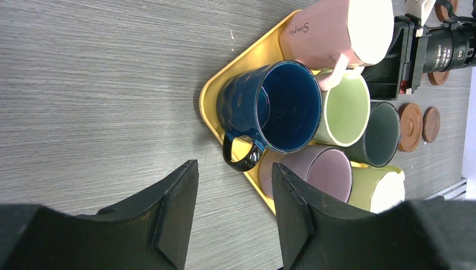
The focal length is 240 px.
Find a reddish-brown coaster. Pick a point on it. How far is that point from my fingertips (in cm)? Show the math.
Where the fingertips would meet: at (233, 165), depth ≈ 14.9 cm
Reddish-brown coaster: at (408, 111), depth ≈ 52.1 cm
Forward = object depth − fingertip depth = 52.1 − 14.9 = 37.2 cm
Right of the fingertips ≈ 37.4 cm
Down from the fingertips ≈ -7.3 cm
Distance = √(forward² + right² + down²) = √(37.2² + 37.4² + (-7.3)²) = 53.3 cm
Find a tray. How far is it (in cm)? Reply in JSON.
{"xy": [263, 53], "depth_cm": 31.4}
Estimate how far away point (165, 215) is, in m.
0.08
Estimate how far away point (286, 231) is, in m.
0.10
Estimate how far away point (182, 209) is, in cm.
10.7
